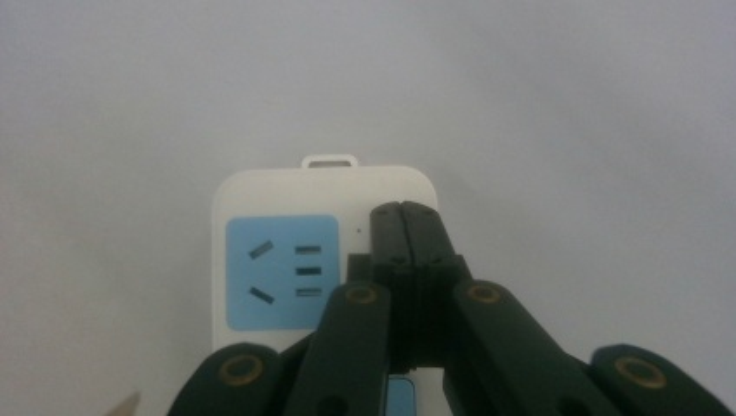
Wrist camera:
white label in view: False
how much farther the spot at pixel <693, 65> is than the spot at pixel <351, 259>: 69 mm
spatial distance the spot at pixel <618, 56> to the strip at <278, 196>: 150 mm
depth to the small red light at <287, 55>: Small red light not found
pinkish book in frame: False
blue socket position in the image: <283, 269>
